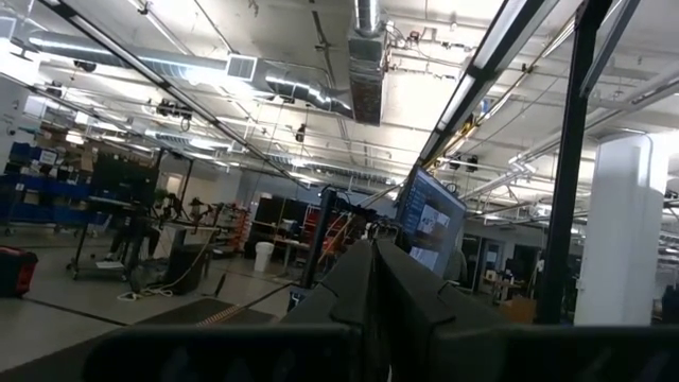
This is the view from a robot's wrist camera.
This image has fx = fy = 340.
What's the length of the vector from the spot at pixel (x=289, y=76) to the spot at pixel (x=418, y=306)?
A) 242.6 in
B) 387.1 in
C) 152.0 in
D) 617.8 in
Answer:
C) 152.0 in
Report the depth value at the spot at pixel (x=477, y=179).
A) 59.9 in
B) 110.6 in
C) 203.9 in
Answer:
C) 203.9 in
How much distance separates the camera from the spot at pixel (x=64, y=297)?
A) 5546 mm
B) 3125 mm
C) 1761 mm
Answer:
B) 3125 mm
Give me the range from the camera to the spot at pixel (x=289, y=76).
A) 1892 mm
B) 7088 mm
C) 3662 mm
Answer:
C) 3662 mm
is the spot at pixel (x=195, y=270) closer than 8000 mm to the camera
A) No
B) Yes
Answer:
B) Yes
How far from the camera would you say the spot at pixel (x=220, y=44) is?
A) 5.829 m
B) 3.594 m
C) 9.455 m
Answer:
B) 3.594 m
